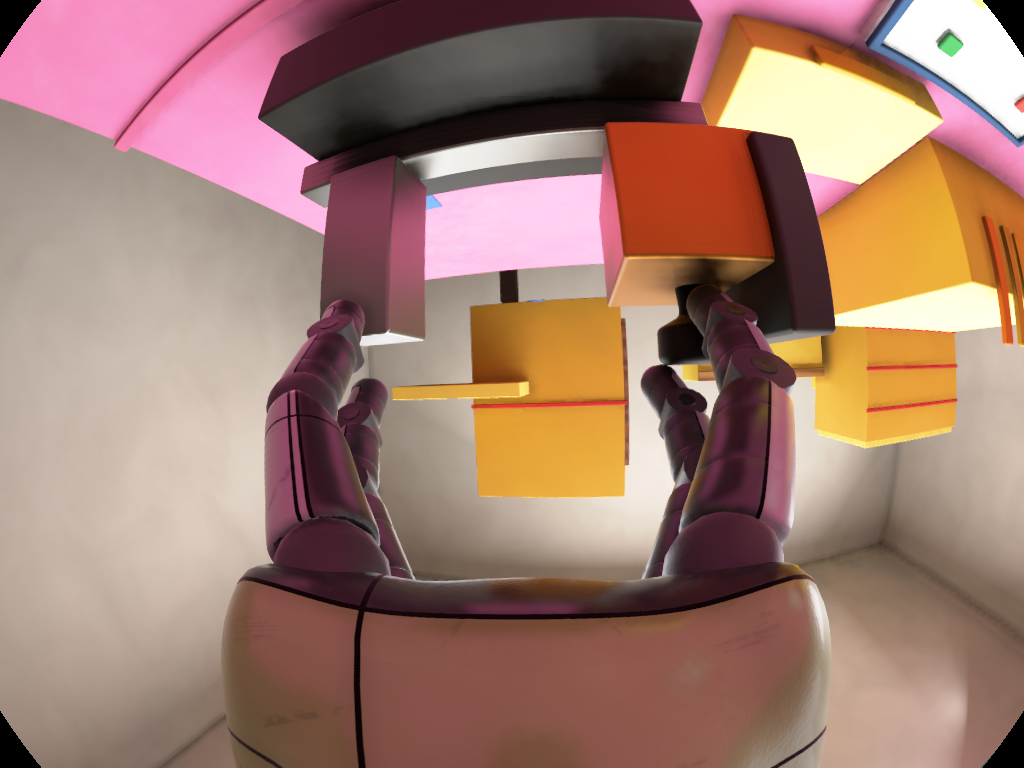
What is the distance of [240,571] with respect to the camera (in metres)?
1.14

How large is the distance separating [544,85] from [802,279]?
133mm

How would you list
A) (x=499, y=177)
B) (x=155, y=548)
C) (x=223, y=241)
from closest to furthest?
1. (x=499, y=177)
2. (x=155, y=548)
3. (x=223, y=241)

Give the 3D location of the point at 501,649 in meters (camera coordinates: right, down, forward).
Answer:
(-0.001, 0.023, 0.026)

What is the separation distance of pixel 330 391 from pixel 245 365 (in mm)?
1679

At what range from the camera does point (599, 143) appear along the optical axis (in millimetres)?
146

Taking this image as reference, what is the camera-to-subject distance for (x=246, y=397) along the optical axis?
52.08 inches

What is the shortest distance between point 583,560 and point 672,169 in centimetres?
236.9

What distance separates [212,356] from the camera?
113.6cm

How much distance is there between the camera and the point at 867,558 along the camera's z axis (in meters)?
1.53

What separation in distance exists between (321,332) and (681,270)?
0.12 m

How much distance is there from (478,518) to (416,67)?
235.3 centimetres

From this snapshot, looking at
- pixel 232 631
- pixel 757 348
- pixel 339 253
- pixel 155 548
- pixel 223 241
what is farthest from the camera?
pixel 223 241

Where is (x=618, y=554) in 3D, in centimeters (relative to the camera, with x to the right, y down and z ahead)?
(66.9, 107.1, 206.5)

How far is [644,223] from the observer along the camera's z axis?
10.4 centimetres

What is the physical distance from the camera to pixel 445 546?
2.29 meters

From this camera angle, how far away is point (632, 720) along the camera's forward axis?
20mm

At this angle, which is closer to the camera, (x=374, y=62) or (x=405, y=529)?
(x=374, y=62)

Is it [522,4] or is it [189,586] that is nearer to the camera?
[522,4]

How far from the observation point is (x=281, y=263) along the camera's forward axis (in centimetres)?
151.9

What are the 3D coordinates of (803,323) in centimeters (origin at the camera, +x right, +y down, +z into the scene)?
(9.2, -1.9, 8.9)

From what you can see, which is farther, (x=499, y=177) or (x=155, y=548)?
(x=155, y=548)

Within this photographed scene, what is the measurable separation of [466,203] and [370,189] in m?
0.27
